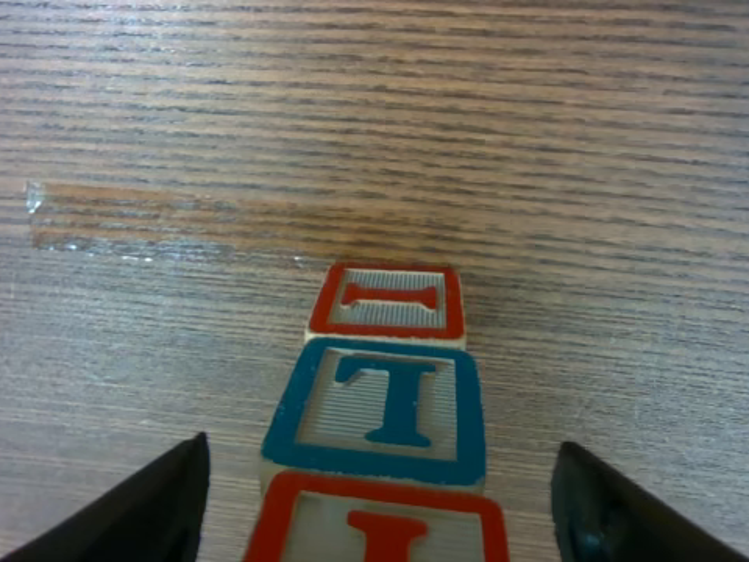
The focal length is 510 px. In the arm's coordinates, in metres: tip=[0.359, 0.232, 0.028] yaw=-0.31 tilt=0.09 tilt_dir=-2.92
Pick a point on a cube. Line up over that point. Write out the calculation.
Cube: at (342, 520)
Where the gripper would land: (392, 347)
Error right in the picture ≈ -0.002 m
Error up in the picture ≈ 0.022 m, ignoring height (the point only appears below the landing spot because of the viewpoint)
Picture right, in the arm's axes = (cos(yaw), sin(yaw)) = (cos(-0.31), sin(-0.31)) = (0.952, -0.305)
Picture up, in the arm's axes = (-sin(yaw), cos(yaw)) = (0.305, 0.952)
Move = error right × picture right + error up × picture up = -0.002 × (0.952, -0.305) + 0.022 × (0.305, 0.952) = (0.005, 0.022) m
New position = tip + move = (0.359, 0.232) + (0.005, 0.022) = (0.364, 0.254) m
Length of the move = √(0.005² + 0.022²) = 0.023 m
Lined up before the move (within 0.02 m)? 0.023 ≥ 0.02, so no
